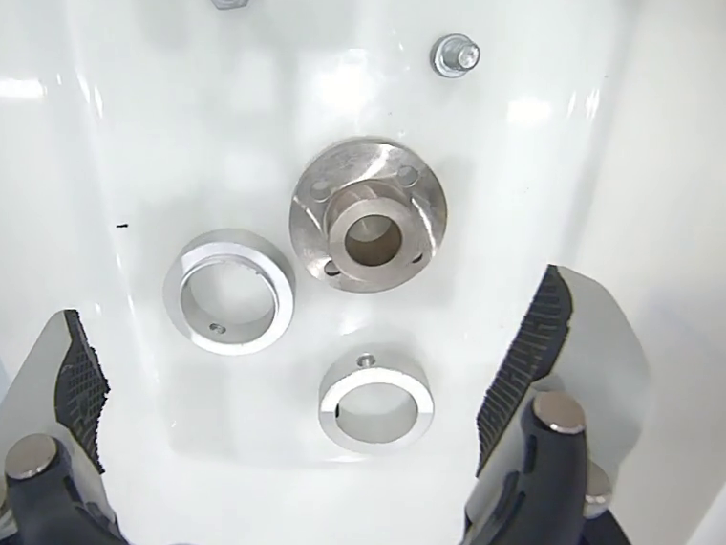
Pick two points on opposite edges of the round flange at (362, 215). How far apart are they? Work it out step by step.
Real size ≈ 5.7 cm
Endpoints: (289, 215), (446, 215)
Size in pixels = 446 - 289 = 157 px
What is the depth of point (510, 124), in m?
0.152
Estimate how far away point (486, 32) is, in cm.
13.9
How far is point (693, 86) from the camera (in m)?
0.146
